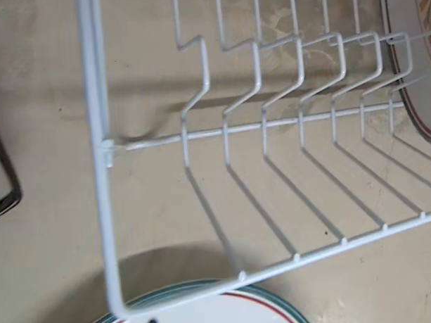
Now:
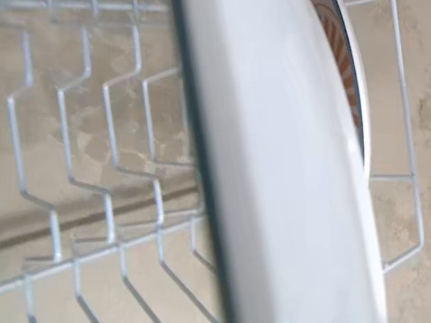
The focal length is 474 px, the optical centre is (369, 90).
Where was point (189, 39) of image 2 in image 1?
moved
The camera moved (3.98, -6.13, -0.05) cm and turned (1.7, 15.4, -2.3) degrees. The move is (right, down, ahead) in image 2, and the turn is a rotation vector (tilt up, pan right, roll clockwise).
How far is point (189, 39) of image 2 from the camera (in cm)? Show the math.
Same point in image 1: it moved, so can't triangulate
Estimated depth ≈ 5.4 cm
